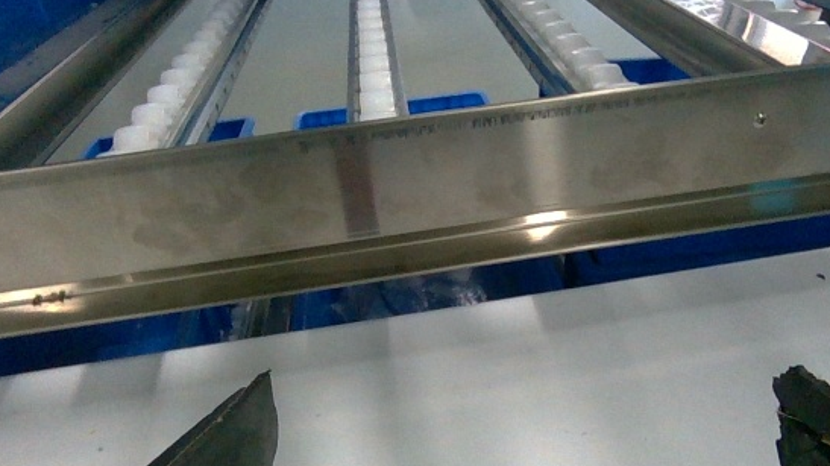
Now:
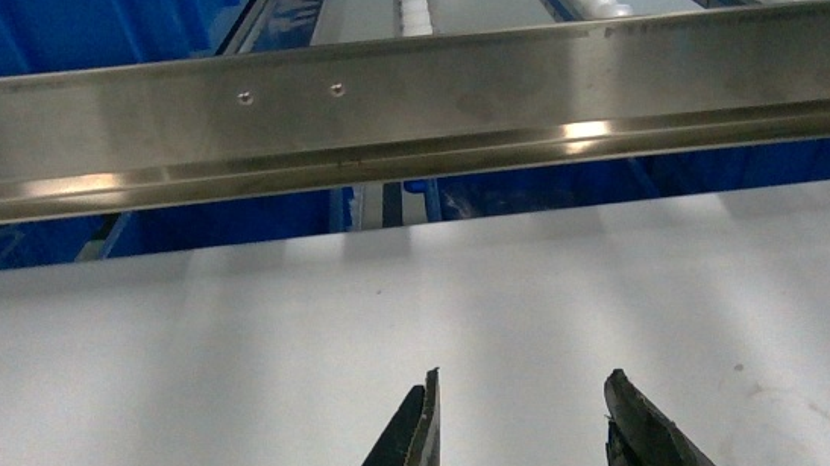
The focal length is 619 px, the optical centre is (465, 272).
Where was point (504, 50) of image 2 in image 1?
[170, 178]
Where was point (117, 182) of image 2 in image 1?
out of view
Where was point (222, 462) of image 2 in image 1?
out of view
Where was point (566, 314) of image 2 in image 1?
out of view
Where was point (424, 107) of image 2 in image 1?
[88, 245]
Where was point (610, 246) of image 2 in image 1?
[392, 374]
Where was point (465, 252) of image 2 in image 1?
[218, 388]
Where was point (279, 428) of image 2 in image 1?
out of view
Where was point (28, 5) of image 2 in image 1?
out of view
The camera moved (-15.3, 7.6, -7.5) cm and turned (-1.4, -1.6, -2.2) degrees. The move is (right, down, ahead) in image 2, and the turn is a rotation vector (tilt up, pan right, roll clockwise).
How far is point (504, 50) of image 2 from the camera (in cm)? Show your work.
In image 1: (170, 178)
Lens distortion: small
Without the rotation = (170, 178) rotated by (1.4, 1.6, 2.2) degrees = (194, 153)
Disparity in x = 194 - 504 = -310 px
Pixels from centre = 194 - 465 = -271 px
Depth = (focal length * move right - pixels from centre * move ahead) / disparity = (619 * (-15.3) - (-271) * (-7.5)) / (-310) = (-9470.7 - 2032.5) / (-310) = -11503.2 / (-310) = 37.1 cm
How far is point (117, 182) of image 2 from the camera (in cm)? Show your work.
In image 1: out of view, so can't triangulate
Depth ≈ 39.8 cm
